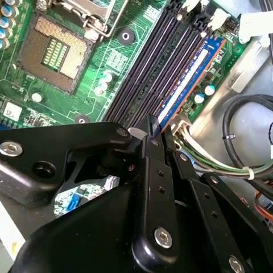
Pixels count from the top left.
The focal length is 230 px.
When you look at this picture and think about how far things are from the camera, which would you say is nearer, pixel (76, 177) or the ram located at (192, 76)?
Pixel (76, 177)
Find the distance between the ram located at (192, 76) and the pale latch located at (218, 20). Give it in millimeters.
~38 mm
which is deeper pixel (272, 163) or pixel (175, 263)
Pixel (272, 163)
